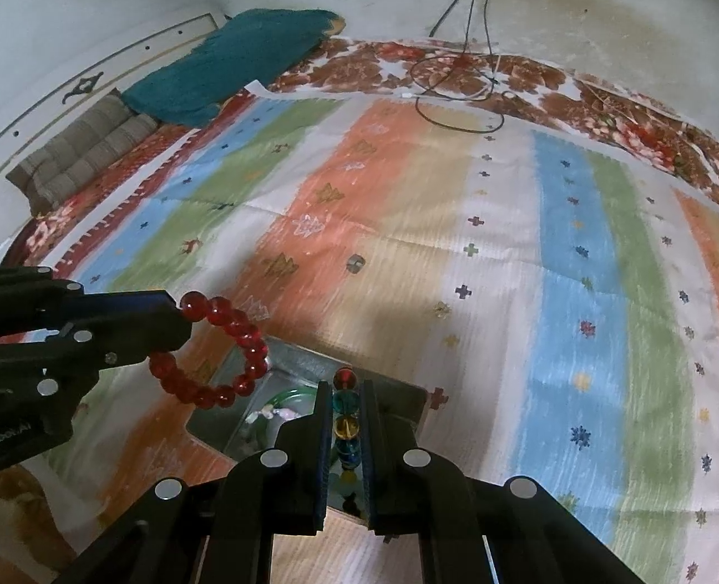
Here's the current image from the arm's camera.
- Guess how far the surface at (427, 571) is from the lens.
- 5cm.
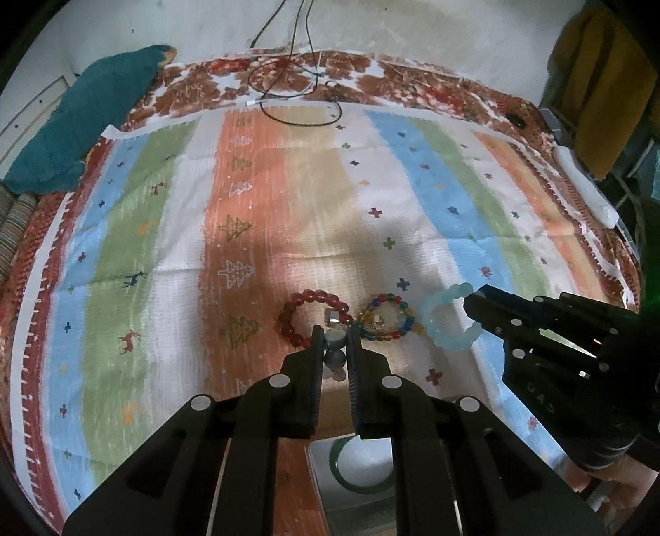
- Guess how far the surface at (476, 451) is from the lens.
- 5cm.
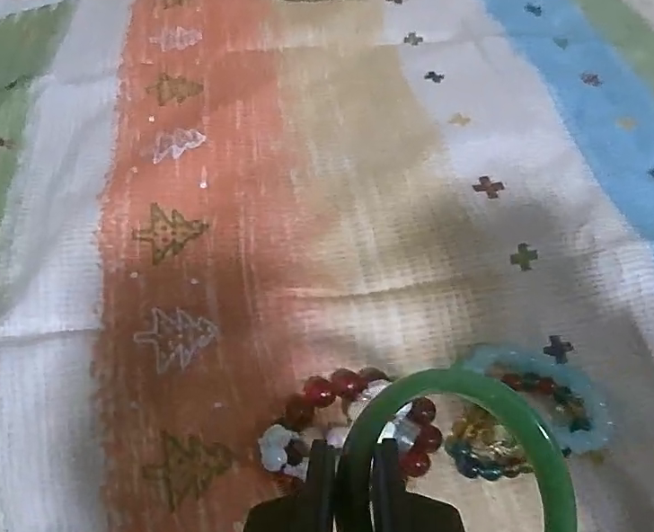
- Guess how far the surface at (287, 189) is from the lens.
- 32cm.
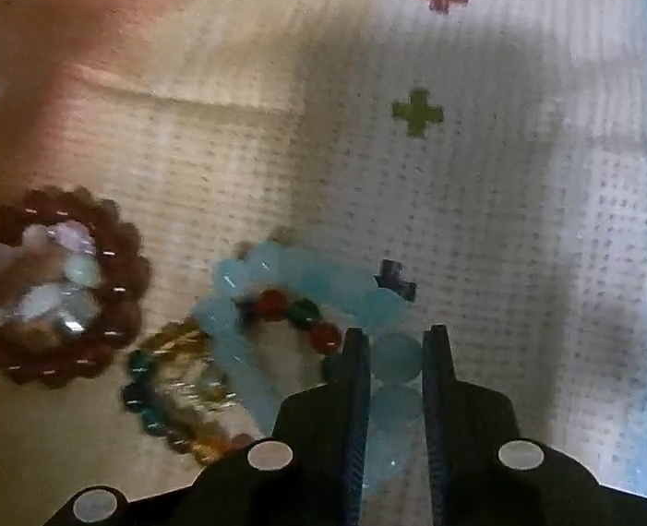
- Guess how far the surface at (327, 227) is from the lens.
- 17cm.
